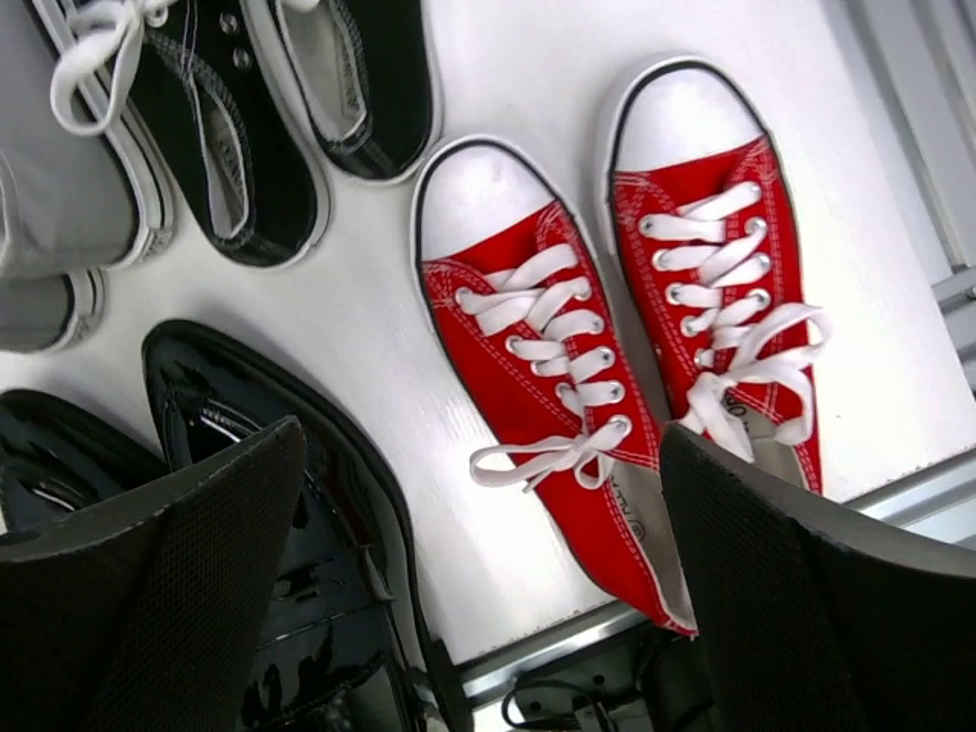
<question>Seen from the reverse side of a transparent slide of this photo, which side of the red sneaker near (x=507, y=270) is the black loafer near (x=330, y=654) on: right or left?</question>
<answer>right</answer>
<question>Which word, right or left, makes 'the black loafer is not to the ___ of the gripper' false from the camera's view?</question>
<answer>left</answer>
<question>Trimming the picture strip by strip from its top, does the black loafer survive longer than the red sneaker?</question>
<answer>yes</answer>
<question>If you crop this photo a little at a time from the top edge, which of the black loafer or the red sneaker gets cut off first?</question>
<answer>the red sneaker</answer>
